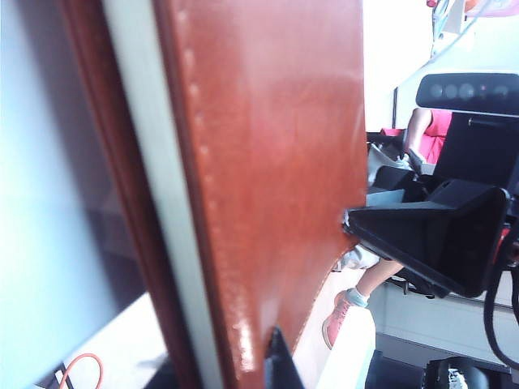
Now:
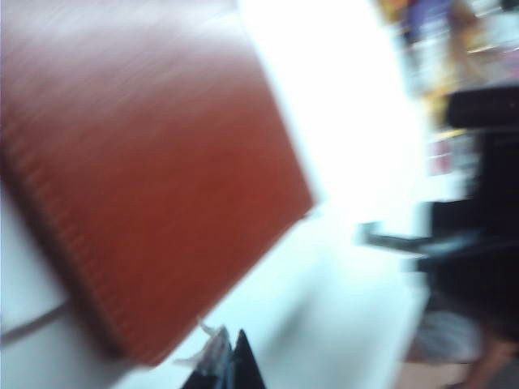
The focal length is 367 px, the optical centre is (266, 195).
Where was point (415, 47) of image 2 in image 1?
out of view
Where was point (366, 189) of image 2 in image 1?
out of view
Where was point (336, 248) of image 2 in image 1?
out of view
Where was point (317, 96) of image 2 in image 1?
out of view
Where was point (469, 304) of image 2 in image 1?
moved
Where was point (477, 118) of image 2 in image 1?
moved
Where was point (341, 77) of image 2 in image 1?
out of view
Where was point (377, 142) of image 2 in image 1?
out of view
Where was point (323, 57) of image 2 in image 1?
out of view
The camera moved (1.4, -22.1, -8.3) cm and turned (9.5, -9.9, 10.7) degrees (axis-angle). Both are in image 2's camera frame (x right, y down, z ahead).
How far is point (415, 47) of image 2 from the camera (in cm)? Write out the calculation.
Match in image 1: out of view, so can't triangulate
Depth by eye ≈ 65.2 cm
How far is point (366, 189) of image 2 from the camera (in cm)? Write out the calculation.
Match in image 1: out of view, so can't triangulate
Depth by eye ≈ 42.5 cm
